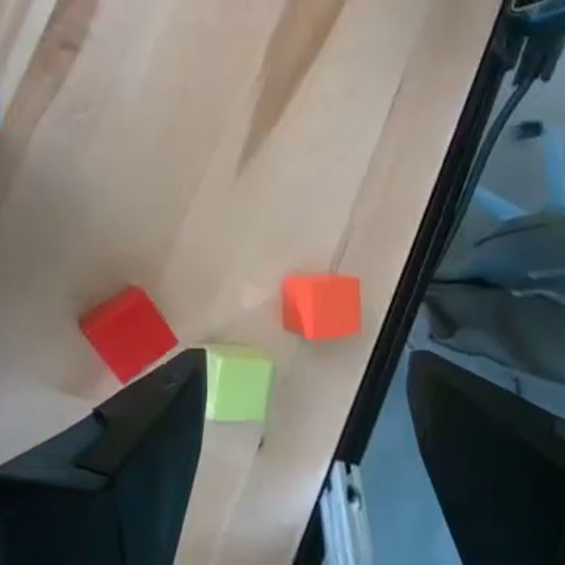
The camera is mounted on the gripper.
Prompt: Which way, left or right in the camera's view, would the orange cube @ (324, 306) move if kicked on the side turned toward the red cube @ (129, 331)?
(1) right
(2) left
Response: 1

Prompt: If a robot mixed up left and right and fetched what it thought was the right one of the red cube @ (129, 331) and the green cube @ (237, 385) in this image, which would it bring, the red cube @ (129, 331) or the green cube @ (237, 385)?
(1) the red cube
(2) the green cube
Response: 1

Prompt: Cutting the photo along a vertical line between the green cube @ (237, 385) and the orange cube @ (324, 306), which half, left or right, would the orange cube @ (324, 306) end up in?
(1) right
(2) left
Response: 1

